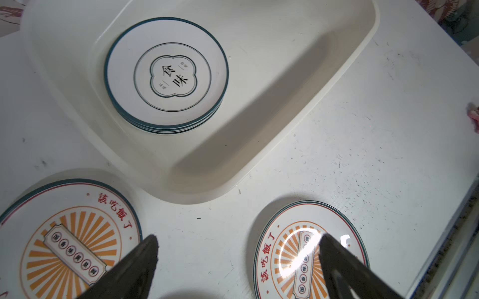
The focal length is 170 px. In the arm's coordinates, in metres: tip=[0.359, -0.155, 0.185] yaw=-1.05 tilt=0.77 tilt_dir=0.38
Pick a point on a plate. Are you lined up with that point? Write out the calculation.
Plate: at (288, 272)
Spot straight below the gripper: (221, 216)
Offset right in the image ≈ 0.100 m
Offset up in the image ≈ -0.073 m
Image right, in the arm's axes = (cos(yaw), sin(yaw)) = (cos(-1.05), sin(-1.05)) = (0.498, -0.867)
Image up, in the arm's axes = (-sin(yaw), cos(yaw)) = (0.867, 0.498)
Move = offset right · image right + offset up · image up = 0.100 · (0.498, -0.867) + (-0.073) · (0.867, 0.498) = (-0.013, -0.123) m
Target = tip + move = (0.359, -0.155) + (-0.013, -0.123) = (0.346, -0.278) m
Distance to move = √((-0.013)² + (-0.123)²) = 0.124 m
Lined up (within 0.02 m)? 0.124 ≥ 0.02, so no
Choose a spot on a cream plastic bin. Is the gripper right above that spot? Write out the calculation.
Cream plastic bin: at (292, 44)
Spot straight below the gripper: (221, 216)
Offset right in the image ≈ 0.136 m
Offset up in the image ≈ 0.310 m
Image right, in the arm's axes = (cos(yaw), sin(yaw)) = (cos(-1.05), sin(-1.05)) = (0.498, -0.867)
Image up, in the arm's axes = (-sin(yaw), cos(yaw)) = (0.867, 0.498)
Move = offset right · image right + offset up · image up = 0.136 · (0.498, -0.867) + 0.310 · (0.867, 0.498) = (0.336, 0.036) m
Target = tip + move = (0.359, -0.155) + (0.336, 0.036) = (0.695, -0.119) m
Distance to move = √(0.336² + 0.036²) = 0.338 m
Lined up (within 0.02 m)? 0.338 ≥ 0.02, so no
